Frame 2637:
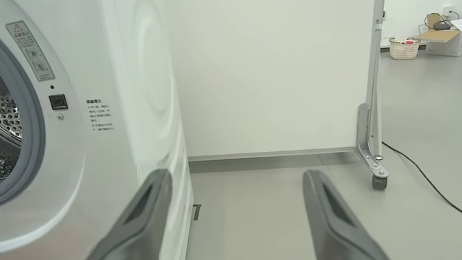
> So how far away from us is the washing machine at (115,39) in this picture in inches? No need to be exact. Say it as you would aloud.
Seventeen inches
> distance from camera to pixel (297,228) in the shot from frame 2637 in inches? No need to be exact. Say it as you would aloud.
Thirty-four inches
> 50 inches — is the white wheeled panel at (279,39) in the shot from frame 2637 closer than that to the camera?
Yes
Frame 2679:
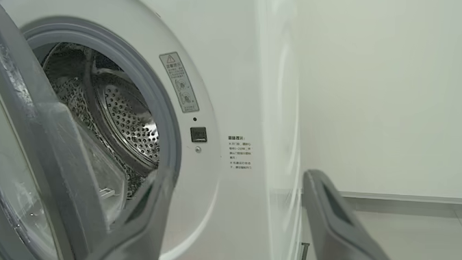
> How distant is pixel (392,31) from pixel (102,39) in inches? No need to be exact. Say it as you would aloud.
Twenty-nine inches
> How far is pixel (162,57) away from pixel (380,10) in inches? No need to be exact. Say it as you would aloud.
Twenty-six inches
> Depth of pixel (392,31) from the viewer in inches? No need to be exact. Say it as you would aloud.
Thirty-four inches
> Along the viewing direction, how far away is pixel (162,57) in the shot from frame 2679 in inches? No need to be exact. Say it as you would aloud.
Sixteen inches
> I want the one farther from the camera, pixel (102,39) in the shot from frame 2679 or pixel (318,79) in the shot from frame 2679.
Pixel (318,79) in the shot from frame 2679
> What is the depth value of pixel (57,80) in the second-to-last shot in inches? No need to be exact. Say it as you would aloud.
Seventeen inches
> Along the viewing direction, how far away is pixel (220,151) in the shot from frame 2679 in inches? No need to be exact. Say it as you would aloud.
Seventeen inches
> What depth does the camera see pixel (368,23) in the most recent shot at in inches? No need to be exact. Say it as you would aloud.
Thirty-four inches
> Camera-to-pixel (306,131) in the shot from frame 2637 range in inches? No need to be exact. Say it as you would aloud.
Forty-four inches
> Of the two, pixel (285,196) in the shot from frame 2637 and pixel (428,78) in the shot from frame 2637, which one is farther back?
Pixel (428,78) in the shot from frame 2637
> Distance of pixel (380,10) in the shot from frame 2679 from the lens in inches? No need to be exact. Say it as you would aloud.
Thirty-four inches
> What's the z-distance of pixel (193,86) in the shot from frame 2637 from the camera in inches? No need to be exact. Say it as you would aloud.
Forty-one inches
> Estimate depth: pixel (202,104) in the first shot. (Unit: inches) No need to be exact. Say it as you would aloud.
Forty-two inches
